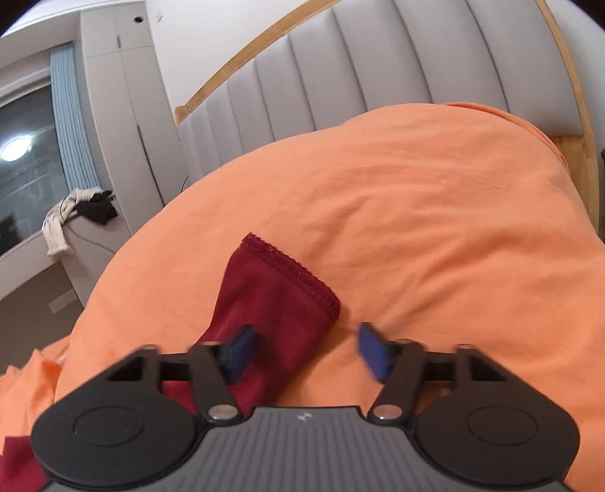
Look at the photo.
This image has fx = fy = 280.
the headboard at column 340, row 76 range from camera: 59 cm
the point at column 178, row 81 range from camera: 132 cm
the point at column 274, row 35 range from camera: 65 cm
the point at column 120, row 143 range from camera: 128 cm
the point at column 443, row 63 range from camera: 43 cm
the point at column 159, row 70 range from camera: 139 cm
